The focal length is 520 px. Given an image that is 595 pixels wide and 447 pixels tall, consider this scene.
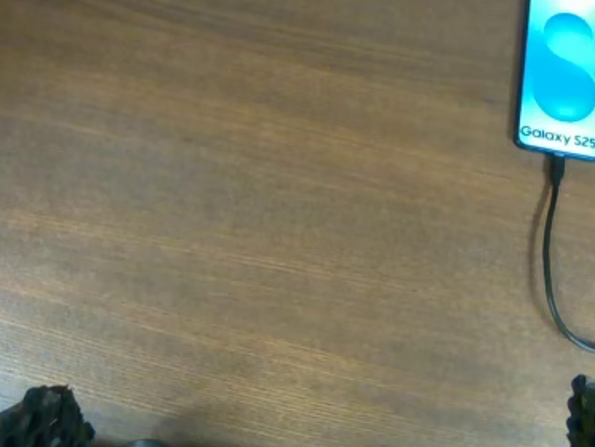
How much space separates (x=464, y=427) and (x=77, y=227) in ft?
1.03

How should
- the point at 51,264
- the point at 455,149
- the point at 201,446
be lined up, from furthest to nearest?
the point at 455,149 → the point at 51,264 → the point at 201,446

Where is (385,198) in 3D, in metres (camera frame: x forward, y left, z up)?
(0.396, -0.068, 0.019)

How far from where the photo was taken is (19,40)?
416 millimetres

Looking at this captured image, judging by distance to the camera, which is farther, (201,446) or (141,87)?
(141,87)

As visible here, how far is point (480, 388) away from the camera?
36.7 cm

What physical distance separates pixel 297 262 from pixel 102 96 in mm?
197

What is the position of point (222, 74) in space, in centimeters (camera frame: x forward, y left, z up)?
(41.5, 5.9, 11.8)

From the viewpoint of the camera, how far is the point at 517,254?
0.39m

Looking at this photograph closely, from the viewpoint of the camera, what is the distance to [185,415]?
1.175ft

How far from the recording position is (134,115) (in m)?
0.41

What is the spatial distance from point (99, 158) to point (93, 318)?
0.12m

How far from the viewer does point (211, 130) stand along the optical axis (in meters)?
0.41

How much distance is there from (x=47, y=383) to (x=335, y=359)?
19.8cm

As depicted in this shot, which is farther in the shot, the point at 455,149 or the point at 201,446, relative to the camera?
the point at 455,149

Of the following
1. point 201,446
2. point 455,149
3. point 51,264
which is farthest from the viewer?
point 455,149

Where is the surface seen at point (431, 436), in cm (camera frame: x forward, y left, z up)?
(35.9, -9.5, -15.1)

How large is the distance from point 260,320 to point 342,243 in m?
0.08

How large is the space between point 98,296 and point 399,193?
233 millimetres

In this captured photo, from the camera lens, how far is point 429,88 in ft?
1.37

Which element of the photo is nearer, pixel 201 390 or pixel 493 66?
pixel 201 390

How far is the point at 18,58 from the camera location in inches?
16.28

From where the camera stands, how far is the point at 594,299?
0.38m
